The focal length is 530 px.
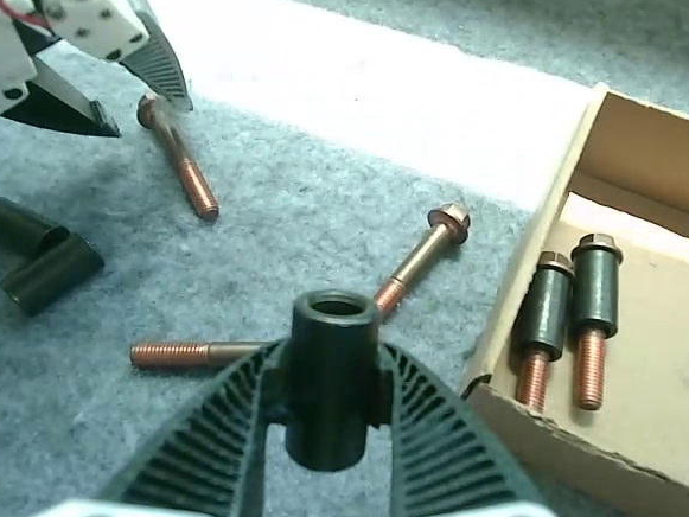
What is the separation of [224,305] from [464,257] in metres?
0.11

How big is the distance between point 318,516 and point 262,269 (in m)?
0.10

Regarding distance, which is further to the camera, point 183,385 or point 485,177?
point 485,177

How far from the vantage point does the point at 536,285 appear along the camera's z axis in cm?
21.4

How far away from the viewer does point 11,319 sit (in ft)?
0.70

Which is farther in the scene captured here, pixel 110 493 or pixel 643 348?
pixel 643 348

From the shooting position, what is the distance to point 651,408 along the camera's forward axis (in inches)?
8.04

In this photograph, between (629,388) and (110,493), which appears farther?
(629,388)

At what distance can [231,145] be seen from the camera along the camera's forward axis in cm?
27.1

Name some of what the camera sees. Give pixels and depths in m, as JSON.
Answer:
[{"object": "black sleeve", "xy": [332, 388], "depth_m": 0.114}, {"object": "cardboard box", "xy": [659, 147], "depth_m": 0.239}]

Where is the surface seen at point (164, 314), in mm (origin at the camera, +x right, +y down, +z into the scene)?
(-73, 23, 219)

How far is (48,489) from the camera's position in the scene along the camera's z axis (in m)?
0.18

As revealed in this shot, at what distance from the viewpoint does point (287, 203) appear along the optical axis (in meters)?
0.25

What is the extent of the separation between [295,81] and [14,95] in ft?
0.48

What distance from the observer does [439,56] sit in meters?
0.32

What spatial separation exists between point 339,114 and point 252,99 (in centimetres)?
4.8

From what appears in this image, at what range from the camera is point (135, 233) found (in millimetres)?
239

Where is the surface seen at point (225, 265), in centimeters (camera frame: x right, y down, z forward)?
(-5.1, 0.3, 23.3)
